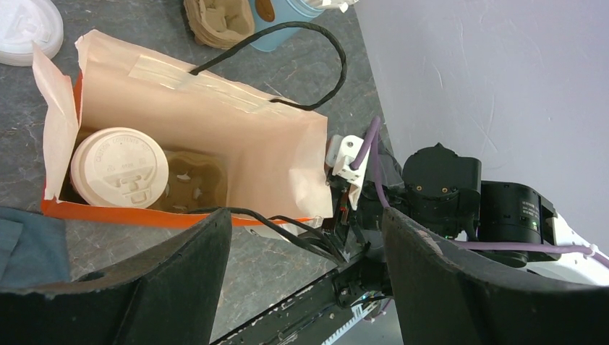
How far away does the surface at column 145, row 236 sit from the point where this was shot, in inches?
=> 17.4in
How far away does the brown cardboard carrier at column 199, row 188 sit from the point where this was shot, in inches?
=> 19.0in
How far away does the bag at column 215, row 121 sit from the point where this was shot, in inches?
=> 13.9in
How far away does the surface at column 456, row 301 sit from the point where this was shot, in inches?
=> 2.9in
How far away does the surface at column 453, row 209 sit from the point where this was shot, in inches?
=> 11.7in
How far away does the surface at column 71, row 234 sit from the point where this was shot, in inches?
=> 15.2in
